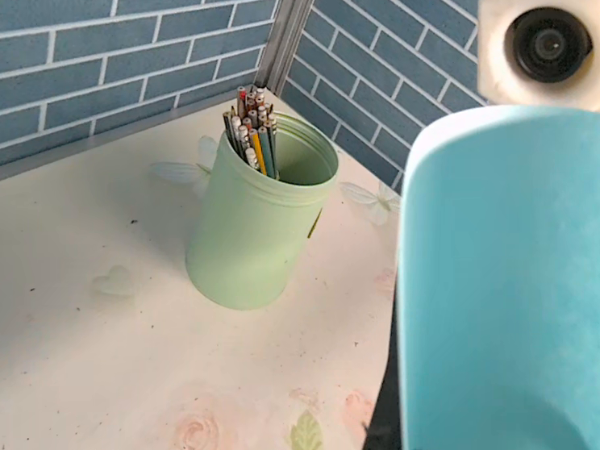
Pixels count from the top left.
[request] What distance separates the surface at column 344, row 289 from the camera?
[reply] Roughly 62.4cm.
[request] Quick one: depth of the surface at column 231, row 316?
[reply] About 55.8cm from the camera.
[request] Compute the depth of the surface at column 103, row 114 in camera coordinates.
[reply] About 67.3cm.
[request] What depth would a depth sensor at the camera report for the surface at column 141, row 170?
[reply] It's 64.4cm away.
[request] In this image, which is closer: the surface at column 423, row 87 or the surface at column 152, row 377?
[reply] The closer one is the surface at column 152, row 377.
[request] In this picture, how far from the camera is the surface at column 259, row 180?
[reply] Estimated at 46.4cm.
